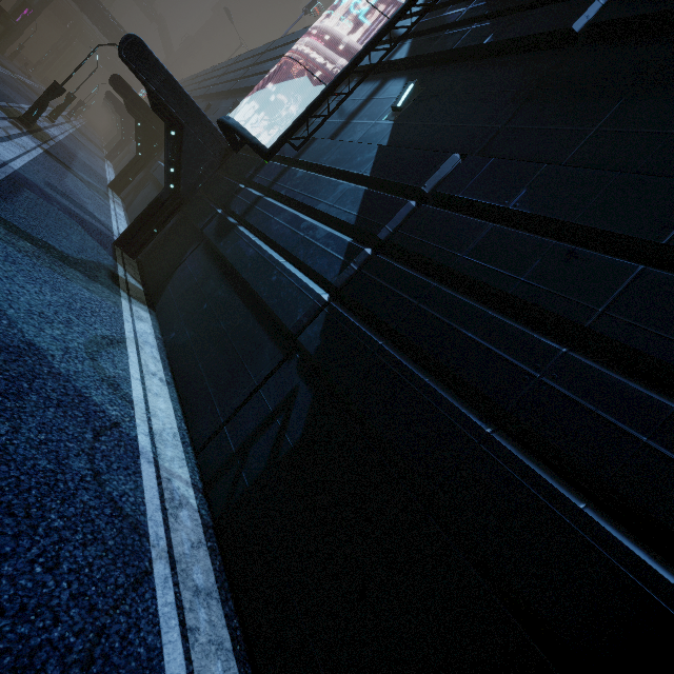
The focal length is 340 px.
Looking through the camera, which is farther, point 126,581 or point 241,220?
point 241,220

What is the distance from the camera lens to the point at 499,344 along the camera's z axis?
10.2 feet

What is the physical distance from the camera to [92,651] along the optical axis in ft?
7.67

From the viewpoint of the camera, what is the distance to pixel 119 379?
5148mm

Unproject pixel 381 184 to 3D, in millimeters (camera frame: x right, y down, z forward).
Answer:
(746, -2537, 5617)

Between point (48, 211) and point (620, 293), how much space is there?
1192 cm

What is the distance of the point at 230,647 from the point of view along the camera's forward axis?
3094 mm

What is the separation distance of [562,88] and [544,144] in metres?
1.11

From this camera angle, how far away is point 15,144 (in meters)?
11.6

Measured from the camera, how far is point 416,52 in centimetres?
737

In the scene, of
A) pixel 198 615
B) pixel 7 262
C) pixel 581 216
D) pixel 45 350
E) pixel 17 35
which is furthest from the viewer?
pixel 17 35

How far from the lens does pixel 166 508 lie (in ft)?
12.6

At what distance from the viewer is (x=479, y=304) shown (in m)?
3.49

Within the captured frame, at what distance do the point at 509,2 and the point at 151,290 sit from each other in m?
10.3

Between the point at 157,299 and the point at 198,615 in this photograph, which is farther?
the point at 157,299

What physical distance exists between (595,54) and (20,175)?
13.3 m

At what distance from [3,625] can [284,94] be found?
1178cm

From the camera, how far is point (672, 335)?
2.46 m

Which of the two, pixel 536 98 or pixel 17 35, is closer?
pixel 536 98

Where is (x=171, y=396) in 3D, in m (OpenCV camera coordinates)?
(-2.90, 1.04, 5.89)

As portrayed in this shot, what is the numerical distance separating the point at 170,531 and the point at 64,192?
12909 millimetres

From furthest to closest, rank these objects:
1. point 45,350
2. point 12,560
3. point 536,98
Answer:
point 536,98, point 45,350, point 12,560

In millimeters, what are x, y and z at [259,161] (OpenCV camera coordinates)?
(-2148, -4866, 9352)
